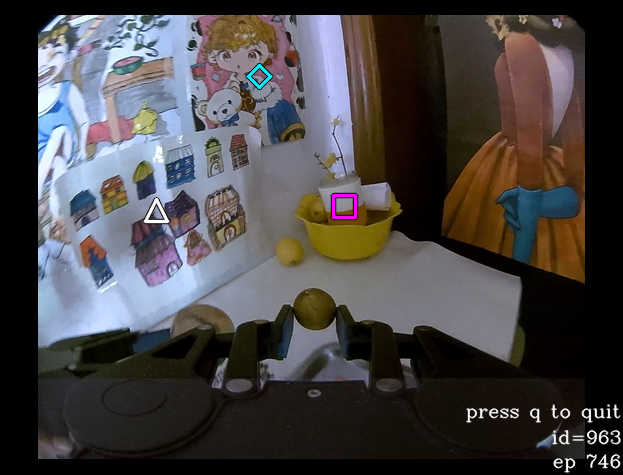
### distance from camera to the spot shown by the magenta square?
Roughly 46.8 centimeters.

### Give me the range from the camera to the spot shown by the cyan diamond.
Roughly 39.2 centimeters.

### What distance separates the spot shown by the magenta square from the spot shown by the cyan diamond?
Roughly 30.3 centimeters.

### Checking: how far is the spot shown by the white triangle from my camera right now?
Roughly 33.2 centimeters.

